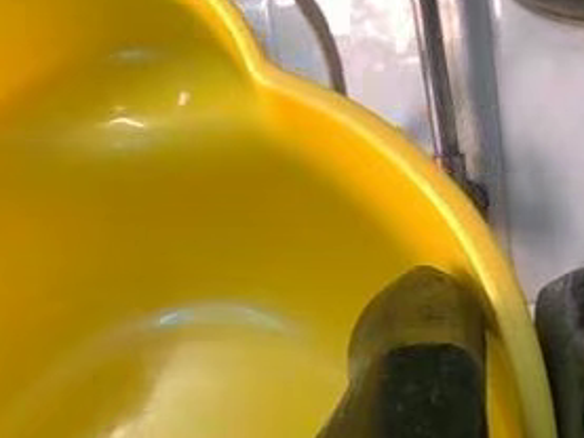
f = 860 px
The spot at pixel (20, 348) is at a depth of 0.157 m.
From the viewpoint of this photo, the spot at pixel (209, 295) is 0.151 m away.
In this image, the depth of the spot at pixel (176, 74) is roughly 0.135 m.
